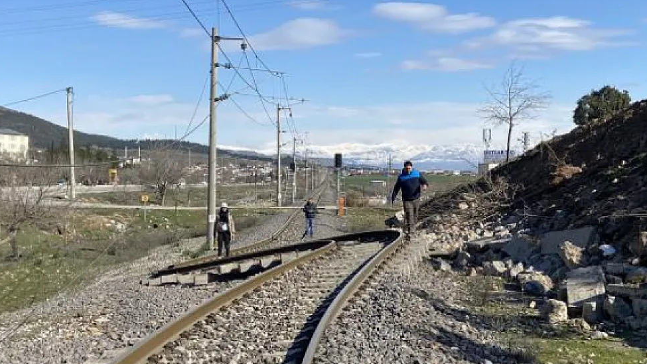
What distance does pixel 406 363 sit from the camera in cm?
800

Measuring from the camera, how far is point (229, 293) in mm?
11626

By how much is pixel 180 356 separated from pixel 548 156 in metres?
19.9

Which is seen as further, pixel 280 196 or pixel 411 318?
pixel 280 196

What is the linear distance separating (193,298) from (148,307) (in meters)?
1.17

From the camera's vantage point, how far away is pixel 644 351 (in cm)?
936

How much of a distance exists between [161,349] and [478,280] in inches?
331

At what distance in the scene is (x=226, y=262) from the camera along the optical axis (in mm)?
17945

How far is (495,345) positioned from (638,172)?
1046 cm

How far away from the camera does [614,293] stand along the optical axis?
38.6 ft

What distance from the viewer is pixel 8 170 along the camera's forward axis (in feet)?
149

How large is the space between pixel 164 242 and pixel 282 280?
23.2 m

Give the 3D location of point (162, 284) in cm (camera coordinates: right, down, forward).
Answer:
(-374, 238, 1727)

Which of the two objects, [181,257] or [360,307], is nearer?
[360,307]

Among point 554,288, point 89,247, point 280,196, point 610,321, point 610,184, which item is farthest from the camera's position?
point 280,196

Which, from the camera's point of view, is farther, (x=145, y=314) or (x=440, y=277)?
(x=440, y=277)

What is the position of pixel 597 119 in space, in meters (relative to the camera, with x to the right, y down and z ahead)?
(10.73, -2.47, 28.89)

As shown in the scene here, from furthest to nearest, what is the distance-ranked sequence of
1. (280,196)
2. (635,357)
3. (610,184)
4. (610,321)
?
(280,196), (610,184), (610,321), (635,357)

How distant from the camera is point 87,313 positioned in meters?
12.5

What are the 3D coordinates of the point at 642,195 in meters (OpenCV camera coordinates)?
(7.05, 0.31, 16.33)

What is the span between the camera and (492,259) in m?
16.8

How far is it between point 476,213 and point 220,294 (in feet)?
47.0

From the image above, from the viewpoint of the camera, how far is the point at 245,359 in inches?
319
